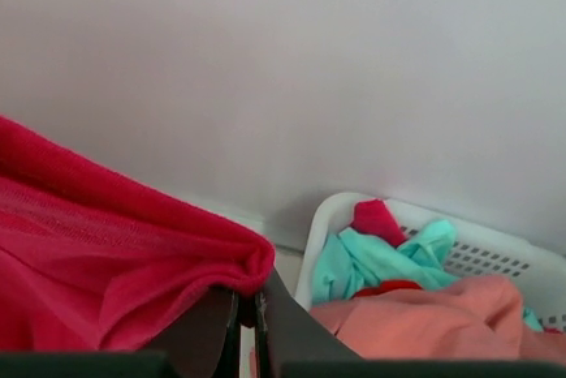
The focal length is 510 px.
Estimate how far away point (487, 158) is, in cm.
38.5
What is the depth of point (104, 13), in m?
0.334
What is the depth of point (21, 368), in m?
0.033
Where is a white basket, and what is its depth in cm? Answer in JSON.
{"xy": [554, 288], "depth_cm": 47.3}
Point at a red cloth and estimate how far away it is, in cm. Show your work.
Location: (375, 219)
Edge pixels: (375, 234), (387, 205)
Apparent size = √((387 - 375)² + (234 - 205)²) = 31 px
Physical size ≈ 2.9 cm
Depth = focal length × physical size / apparent size = 510 × 2.9 / 31 = 47.7 cm
